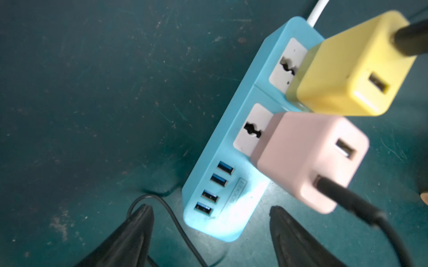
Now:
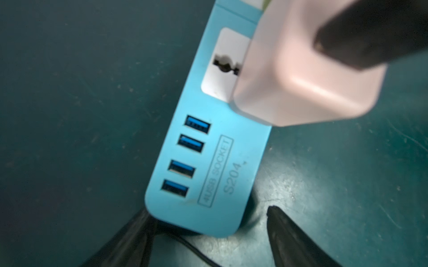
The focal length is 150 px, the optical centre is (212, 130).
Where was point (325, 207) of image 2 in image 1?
hidden
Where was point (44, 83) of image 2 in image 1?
[145, 112]
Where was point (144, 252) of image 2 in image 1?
on the gripper
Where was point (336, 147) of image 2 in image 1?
hidden
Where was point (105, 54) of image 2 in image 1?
[191, 89]
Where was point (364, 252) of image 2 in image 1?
[350, 223]
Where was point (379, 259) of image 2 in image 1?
[358, 226]
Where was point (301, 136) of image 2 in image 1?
hidden
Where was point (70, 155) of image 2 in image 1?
[167, 166]
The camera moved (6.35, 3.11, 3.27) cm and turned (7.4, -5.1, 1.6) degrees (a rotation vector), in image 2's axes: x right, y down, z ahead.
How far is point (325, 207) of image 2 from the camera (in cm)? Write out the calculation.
Match in image 1: hidden, so can't triangulate
Estimated depth ~ 10.6 cm
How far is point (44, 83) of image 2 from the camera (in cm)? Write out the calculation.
Match in image 1: (145, 112)
Lens distortion: small
Without the rotation = (145, 112) rotated by (-7.4, 5.1, -1.6) degrees = (161, 133)
Disparity in x = 161 - 44 = 117 px
Pixels from centre = 161 - 212 = -51 px
Depth = (focal length * move right - pixels from centre * move ahead) / disparity = (150 * 6.35 - (-51) * 3.27) / 117 = (952.5 - (-166.77)) / 117 = 1119.27 / 117 = 9.6 cm
